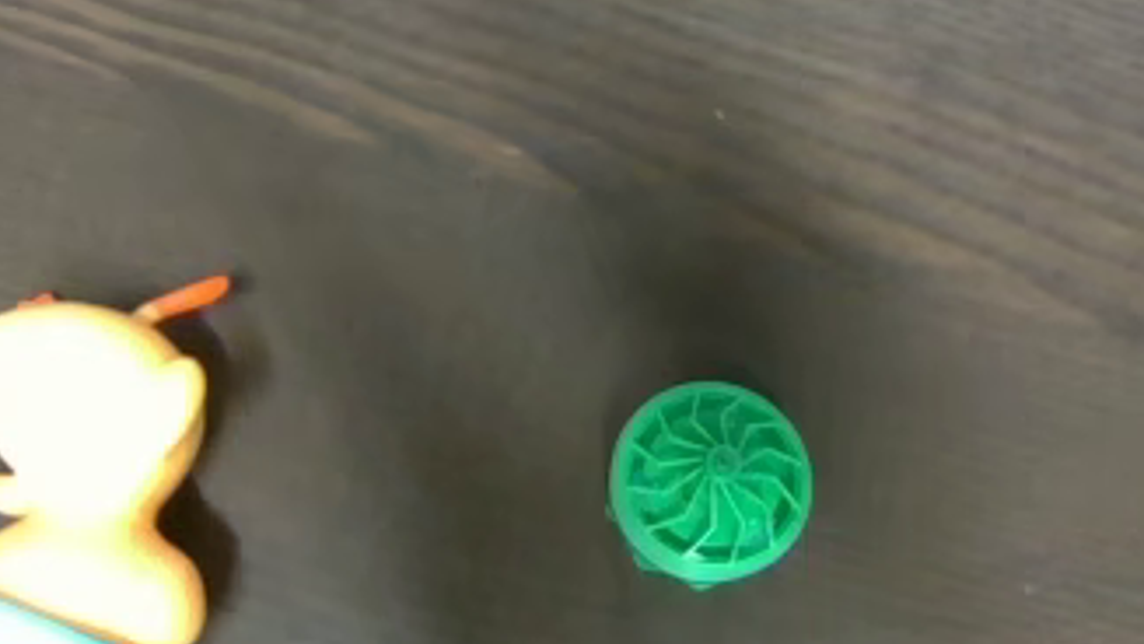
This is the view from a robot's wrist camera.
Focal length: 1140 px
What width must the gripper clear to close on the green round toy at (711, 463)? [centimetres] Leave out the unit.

5.0

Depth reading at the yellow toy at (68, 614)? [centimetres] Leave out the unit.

25.1

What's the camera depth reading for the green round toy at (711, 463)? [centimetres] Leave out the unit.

28.6

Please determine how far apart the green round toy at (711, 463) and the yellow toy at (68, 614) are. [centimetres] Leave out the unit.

15.4

